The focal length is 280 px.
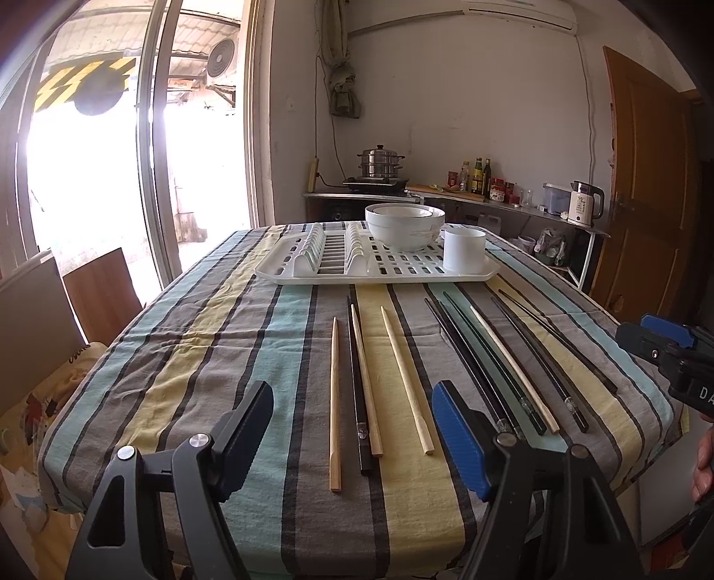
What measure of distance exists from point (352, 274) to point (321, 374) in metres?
0.196

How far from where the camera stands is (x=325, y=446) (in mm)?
168

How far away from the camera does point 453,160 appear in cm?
155.9

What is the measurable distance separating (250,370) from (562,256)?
1866 mm

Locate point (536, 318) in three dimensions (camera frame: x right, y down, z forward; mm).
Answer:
(243, 9, 308)

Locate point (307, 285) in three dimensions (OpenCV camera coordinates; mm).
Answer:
(-66, -38, 387)

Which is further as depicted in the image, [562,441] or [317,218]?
[317,218]

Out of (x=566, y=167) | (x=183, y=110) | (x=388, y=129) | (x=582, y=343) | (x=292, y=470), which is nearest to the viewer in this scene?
(x=292, y=470)

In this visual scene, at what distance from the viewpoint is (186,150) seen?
2.332m

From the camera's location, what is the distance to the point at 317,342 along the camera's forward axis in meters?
0.271

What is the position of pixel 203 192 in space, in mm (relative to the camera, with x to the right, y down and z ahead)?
(-1674, -1341, 2519)

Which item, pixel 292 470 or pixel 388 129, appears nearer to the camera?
pixel 292 470

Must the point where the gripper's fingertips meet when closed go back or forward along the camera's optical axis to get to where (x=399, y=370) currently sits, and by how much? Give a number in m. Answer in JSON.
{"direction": "forward", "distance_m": 0.107}

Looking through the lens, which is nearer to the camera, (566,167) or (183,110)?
(566,167)

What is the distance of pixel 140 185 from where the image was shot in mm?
822

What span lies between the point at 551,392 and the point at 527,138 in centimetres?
185.2

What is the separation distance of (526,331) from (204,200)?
3.199 meters

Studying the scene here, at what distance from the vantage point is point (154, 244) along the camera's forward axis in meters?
0.964

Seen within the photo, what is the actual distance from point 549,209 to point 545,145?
0.464 m

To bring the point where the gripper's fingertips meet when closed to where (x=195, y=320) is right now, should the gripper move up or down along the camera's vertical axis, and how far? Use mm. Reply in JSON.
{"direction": "up", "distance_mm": 25}

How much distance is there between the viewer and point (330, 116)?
1571 mm

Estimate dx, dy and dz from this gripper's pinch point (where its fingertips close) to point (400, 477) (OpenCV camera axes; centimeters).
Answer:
(2.9, 6.8, 1.7)

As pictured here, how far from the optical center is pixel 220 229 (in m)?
2.475

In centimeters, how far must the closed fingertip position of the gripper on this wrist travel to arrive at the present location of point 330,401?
8.1

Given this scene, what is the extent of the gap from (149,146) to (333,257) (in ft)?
3.544

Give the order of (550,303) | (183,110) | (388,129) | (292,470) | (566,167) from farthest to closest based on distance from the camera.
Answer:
(183,110)
(388,129)
(566,167)
(550,303)
(292,470)

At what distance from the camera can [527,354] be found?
24.8cm
